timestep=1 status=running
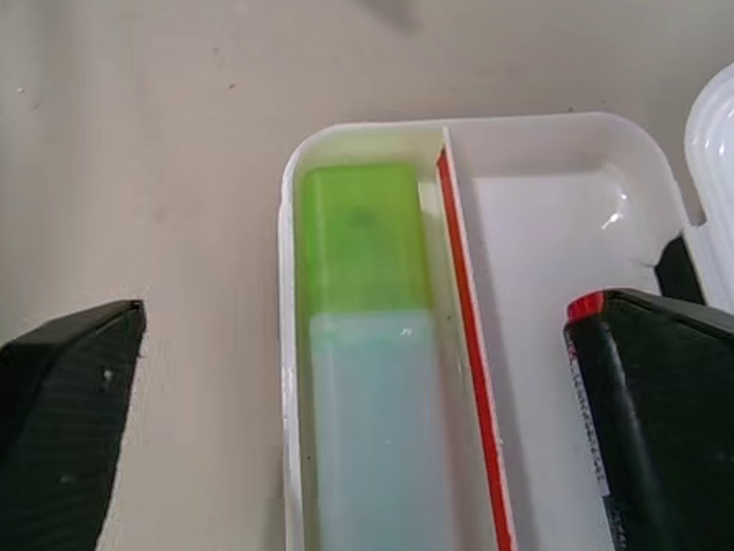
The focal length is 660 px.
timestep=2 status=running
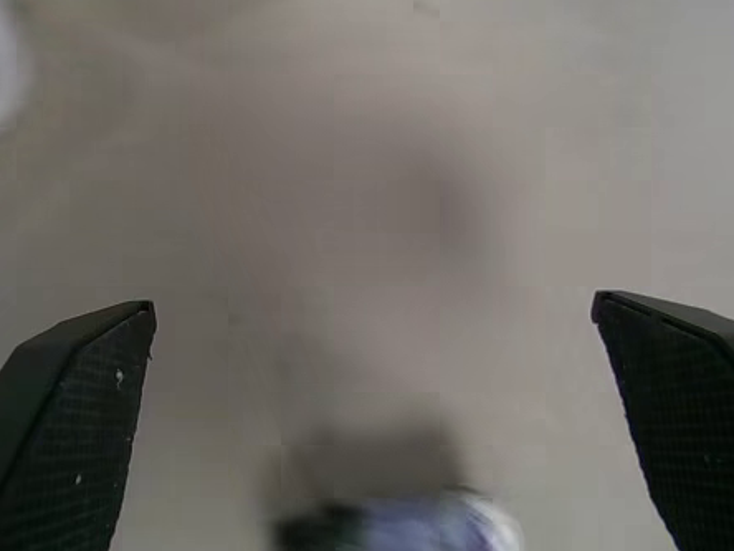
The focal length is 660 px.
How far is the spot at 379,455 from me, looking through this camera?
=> Close to 0.118m.
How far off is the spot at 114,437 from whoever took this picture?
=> Roughly 0.083m.
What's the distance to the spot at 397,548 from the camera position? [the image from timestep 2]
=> It's about 0.111m away.
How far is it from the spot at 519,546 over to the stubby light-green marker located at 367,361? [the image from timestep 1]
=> I'd say 0.050m.
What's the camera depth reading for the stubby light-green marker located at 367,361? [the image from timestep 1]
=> Roughly 0.149m.
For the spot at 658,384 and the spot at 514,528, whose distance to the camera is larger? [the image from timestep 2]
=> The spot at 514,528 is deeper.
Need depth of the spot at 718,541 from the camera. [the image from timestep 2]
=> Estimated at 0.076m.
